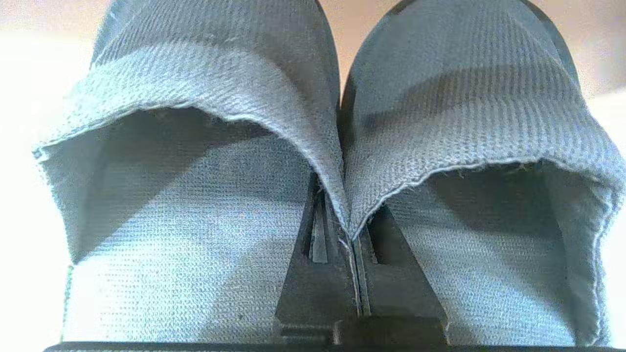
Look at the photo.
> Estimate the distance from the camera to the point at <33, 56>. In cm, please. Number only.
33.0
> Estimate the distance from the camera to the point at <361, 23>. In cm, please. Number only.
32.8
> Estimate the distance from the camera to the point at <91, 26>. In cm, please. Number only.
32.8
> Estimate the distance from the camera to the point at <66, 55>. In cm, please. Number only.
33.0
> Estimate the distance from the camera to the point at <15, 82>. In cm, please. Number only.
32.9
> What's the distance between the point at <66, 55> and the point at <15, 82> in cm? Number only.
6.0
> Work out how far the point at <361, 23> is from the point at <33, 56>. In cm, please. Number only.
34.5
